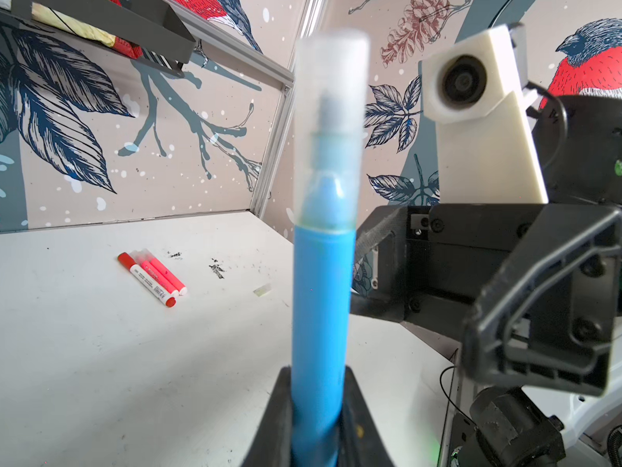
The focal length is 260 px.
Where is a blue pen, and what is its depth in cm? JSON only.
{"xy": [322, 328], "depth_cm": 6.1}
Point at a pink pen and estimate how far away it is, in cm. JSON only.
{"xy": [156, 263], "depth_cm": 49.1}
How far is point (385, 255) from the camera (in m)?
0.155
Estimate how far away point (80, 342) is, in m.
0.335
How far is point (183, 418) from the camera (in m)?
0.306
